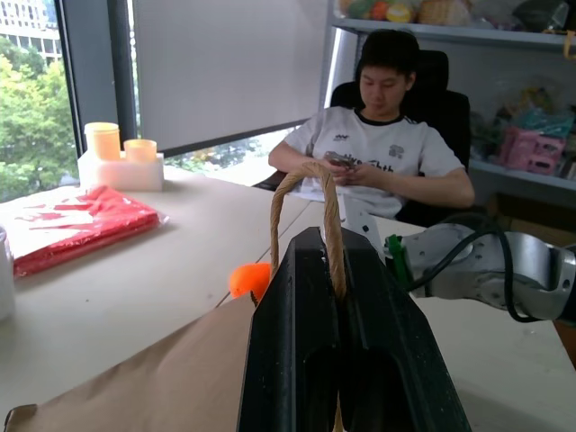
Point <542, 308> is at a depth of 28.6 centimetres.
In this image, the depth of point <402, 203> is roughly 108.4 centimetres.
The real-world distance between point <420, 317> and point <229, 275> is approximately 43.4 centimetres.
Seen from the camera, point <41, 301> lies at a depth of 39.3 centimetres.
